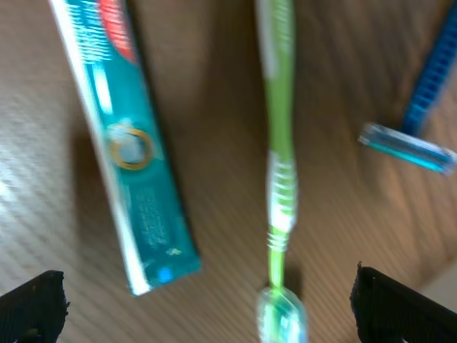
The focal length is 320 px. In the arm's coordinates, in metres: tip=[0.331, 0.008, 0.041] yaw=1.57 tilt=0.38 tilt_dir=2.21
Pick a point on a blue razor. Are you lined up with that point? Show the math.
Blue razor: at (401, 144)
Spot straight below the gripper: (171, 232)
Gap right in the image ≈ 0.114 m
Gap up in the image ≈ 0.035 m
Image right, in the arm's axes = (cos(yaw), sin(yaw)) = (cos(1.57), sin(1.57)) = (0.001, 1.000)
Image up, in the arm's axes = (-sin(yaw), cos(yaw)) = (-1.000, 0.001)
Move = gap right × image right + gap up × image up = 0.114 × (0.001, 1.000) + 0.035 × (-1.000, 0.001) = (-0.035, 0.114) m
Target = tip + move = (0.331, 0.008) + (-0.035, 0.114) = (0.296, 0.122) m
Distance to move = √((-0.035)² + 0.114²) = 0.119 m
Lined up (within 0.02 m)? 0.119 ≥ 0.02, so no
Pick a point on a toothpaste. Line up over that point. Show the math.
Toothpaste: at (158, 251)
Spot straight below the gripper: (171, 232)
Gap right in the image ≈ -0.006 m
Gap up in the image ≈ -0.009 m
Image right, in the arm's axes = (cos(yaw), sin(yaw)) = (cos(1.57), sin(1.57)) = (0.001, 1.000)
Image up, in the arm's axes = (-sin(yaw), cos(yaw)) = (-1.000, 0.001)
Move = gap right × image right + gap up × image up = -0.006 × (0.001, 1.000) + (-0.009) × (-1.000, 0.001) = (0.009, -0.006) m
Target = tip + move = (0.331, 0.008) + (0.009, -0.006) = (0.340, 0.002) m
Distance to move = √(0.009² + (-0.006)²) = 0.011 m
Already lined up (within 0.02 m)? 0.011 < 0.02, so yes
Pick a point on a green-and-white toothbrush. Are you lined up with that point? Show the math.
Green-and-white toothbrush: at (283, 321)
Spot straight below the gripper: (171, 232)
Gap right in the image ≈ 0.052 m
Gap up in the image ≈ -0.049 m
Image right, in the arm's axes = (cos(yaw), sin(yaw)) = (cos(1.57), sin(1.57)) = (0.001, 1.000)
Image up, in the arm's axes = (-sin(yaw), cos(yaw)) = (-1.000, 0.001)
Move = gap right × image right + gap up × image up = 0.052 × (0.001, 1.000) + (-0.049) × (-1.000, 0.001) = (0.049, 0.052) m
Target = tip + move = (0.331, 0.008) + (0.049, 0.052) = (0.380, 0.060) m
Distance to move = √(0.049² + 0.052²) = 0.071 m
Lined up (within 0.02 m)? 0.071 ≥ 0.02, so no
